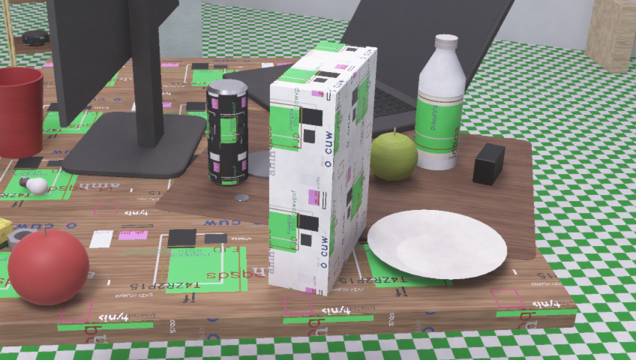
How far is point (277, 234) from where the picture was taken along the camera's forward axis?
828 mm

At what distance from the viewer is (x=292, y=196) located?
80.5 cm

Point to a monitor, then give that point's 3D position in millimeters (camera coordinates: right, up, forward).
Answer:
(92, 63), at (-262, 135, 938)

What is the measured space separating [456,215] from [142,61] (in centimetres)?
47.0

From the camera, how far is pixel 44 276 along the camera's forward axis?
773mm

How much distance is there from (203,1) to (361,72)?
4134mm

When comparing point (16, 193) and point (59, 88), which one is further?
point (16, 193)

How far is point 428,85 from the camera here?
109.5 cm

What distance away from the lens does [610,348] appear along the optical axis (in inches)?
73.13

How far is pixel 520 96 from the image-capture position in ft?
11.289

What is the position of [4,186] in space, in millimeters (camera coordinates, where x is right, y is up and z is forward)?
(-407, -8, 1050)

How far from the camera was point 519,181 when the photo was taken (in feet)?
3.659

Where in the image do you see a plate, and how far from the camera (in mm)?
(437, 244), 939 mm

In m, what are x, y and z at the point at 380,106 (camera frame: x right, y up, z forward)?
(0.103, 0.122, 1.332)

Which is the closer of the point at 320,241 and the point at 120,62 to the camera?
the point at 320,241

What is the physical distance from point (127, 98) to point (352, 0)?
10.654 feet

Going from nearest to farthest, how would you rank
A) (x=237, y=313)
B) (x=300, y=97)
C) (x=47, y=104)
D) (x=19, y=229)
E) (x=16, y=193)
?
(x=300, y=97)
(x=237, y=313)
(x=19, y=229)
(x=16, y=193)
(x=47, y=104)

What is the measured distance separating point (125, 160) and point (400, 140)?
0.376 m

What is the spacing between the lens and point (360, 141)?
0.878 m
